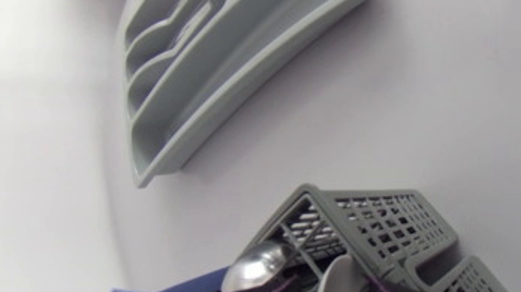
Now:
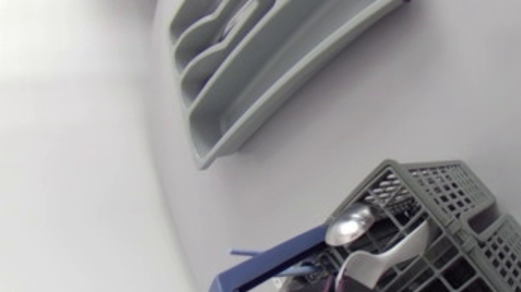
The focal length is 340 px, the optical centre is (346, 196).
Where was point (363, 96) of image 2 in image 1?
[311, 110]
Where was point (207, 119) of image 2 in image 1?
[150, 132]
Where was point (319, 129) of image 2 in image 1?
[262, 147]
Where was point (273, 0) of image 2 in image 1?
[223, 1]
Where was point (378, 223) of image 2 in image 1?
[293, 269]
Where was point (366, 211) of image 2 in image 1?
[278, 252]
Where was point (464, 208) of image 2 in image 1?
[413, 251]
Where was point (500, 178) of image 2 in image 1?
[468, 211]
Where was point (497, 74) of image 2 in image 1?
[469, 85]
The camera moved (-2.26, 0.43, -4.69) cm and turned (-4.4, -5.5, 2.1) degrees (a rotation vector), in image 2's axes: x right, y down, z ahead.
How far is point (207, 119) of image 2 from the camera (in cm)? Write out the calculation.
Same point in image 1: (150, 132)
Lens distortion: too large to triangulate
Depth ≈ 45.4 cm
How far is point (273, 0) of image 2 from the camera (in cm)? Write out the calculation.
Same point in image 1: (223, 1)
Lens distortion: too large to triangulate
Depth ≈ 36.4 cm
